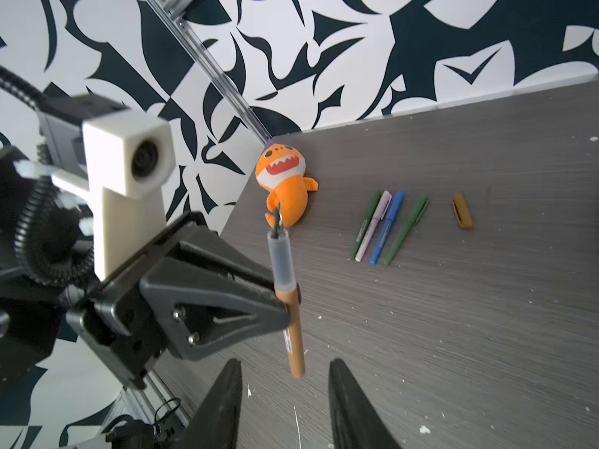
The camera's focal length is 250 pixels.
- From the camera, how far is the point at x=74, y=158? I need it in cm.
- 10.7 cm.
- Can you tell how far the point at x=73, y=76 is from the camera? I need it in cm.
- 50.7 cm.
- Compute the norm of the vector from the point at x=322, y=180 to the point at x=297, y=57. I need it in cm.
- 28.5 cm.
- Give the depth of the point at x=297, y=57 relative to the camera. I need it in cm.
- 60.9 cm.
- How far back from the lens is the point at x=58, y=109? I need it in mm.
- 98 mm.
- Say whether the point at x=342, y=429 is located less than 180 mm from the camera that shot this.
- Yes.
